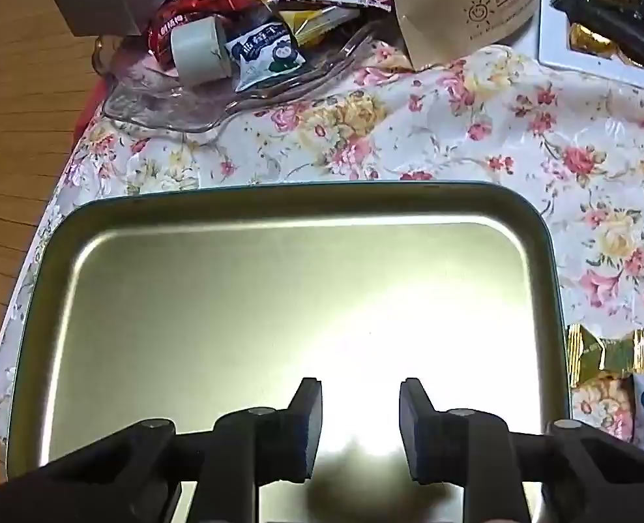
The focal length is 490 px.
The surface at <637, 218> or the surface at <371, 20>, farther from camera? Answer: The surface at <371, 20>
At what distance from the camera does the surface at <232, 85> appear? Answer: Approx. 313 mm
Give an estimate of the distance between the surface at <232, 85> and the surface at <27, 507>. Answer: Approx. 300 mm
